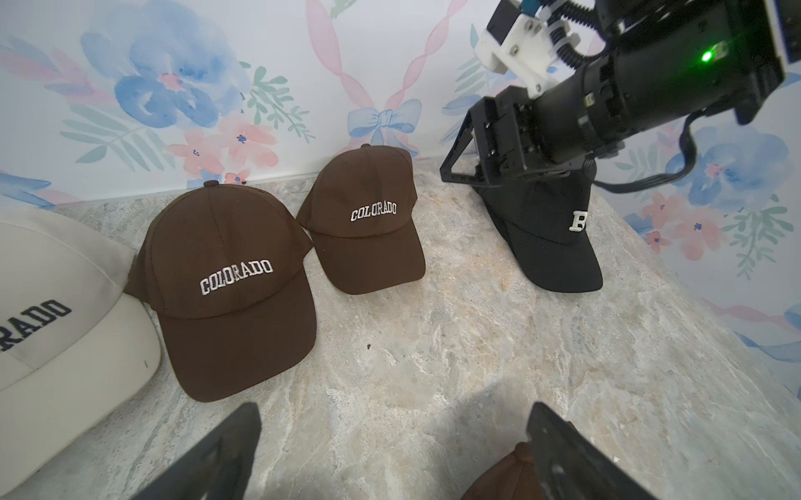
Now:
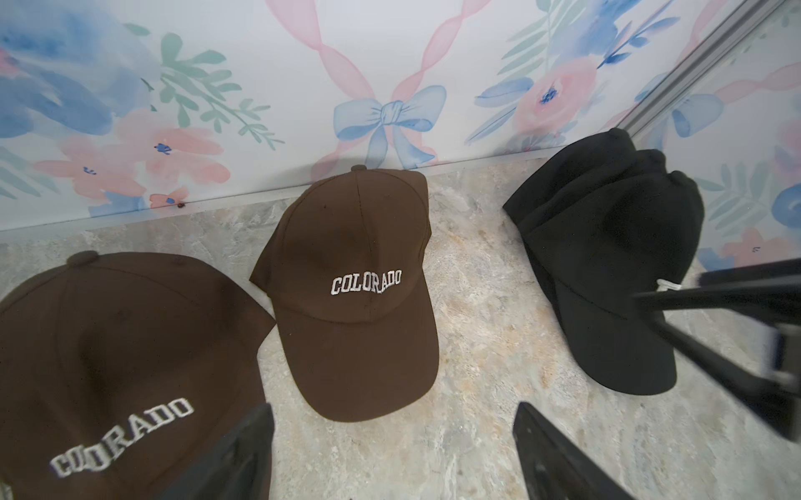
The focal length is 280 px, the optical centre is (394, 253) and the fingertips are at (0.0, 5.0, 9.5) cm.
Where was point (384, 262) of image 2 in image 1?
[385, 196]
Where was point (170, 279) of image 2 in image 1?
[259, 194]
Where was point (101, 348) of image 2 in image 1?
[231, 219]
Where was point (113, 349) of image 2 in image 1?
[236, 221]
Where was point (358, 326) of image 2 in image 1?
[369, 239]
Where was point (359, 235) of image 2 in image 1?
[369, 181]
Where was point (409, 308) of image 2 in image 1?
[403, 234]
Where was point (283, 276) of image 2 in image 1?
[320, 210]
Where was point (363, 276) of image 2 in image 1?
[371, 207]
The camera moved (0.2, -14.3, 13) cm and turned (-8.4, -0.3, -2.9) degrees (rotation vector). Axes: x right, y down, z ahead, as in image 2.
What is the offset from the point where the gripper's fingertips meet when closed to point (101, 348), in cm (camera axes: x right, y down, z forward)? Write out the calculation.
In image 1: (231, 219)
Lens distortion: small
Corrected for the turn = (231, 219) rotated by (8.4, 0.3, 2.9) degrees = (231, 168)
Shift in y = 168 - 348 = -180 px
Pixels from centre = 168 - 253 = -85 px
Depth = (focal length * move down - pixels from centre * move ahead) / shift = (280 * (-14.3) - (-85) * 13) / (-180) = (-4004 - (-1105)) / (-180) = -2899 / (-180) = 16.1 cm
Right of the camera: about -16.9 cm
Down from the camera: about 5.1 cm
Offset = (right, down, depth) - fingertips = (-16.9, 5.1, 16.1) - (0.0, 5.0, 9.5) = (-16.9, 0.1, 6.6) cm
Between the fingers? no
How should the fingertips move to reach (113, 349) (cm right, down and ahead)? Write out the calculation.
In image 1: (236, 221)
Lens distortion: small
Corrected for the turn = (236, 221) rotated by (8.4, 0.3, 2.9) degrees = (236, 170)
Shift in y = 170 - 349 = -179 px
Pixels from centre = 170 - 253 = -83 px
Depth = (focal length * move down - pixels from centre * move ahead) / shift = (280 * (-14.3) - (-83) * 13) / (-179) = (-4004 - (-1079)) / (-179) = -2925 / (-179) = 16.3 cm
Right of the camera: about -16.4 cm
Down from the camera: about 5.2 cm
Offset = (right, down, depth) - fingertips = (-16.4, 5.2, 16.3) - (0.0, 5.0, 9.5) = (-16.4, 0.2, 6.8) cm
Between the fingers? no
